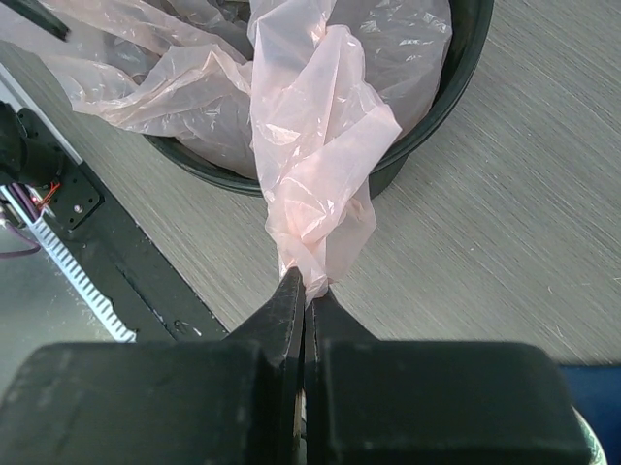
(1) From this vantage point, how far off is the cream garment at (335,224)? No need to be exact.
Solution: I don't see any cream garment in this image.
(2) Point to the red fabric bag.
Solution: I can't answer that: there isn't a red fabric bag in the photo.
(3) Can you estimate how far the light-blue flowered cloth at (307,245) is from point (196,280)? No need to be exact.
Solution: I don't see any light-blue flowered cloth in this image.
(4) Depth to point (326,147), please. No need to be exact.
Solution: Relative to the camera, point (326,147) sits at a depth of 14 centimetres.
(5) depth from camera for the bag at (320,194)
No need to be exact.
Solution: The camera is separated from the bag at (320,194) by 13 centimetres.
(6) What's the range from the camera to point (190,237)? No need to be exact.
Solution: Point (190,237) has a depth from the camera of 51 centimetres.
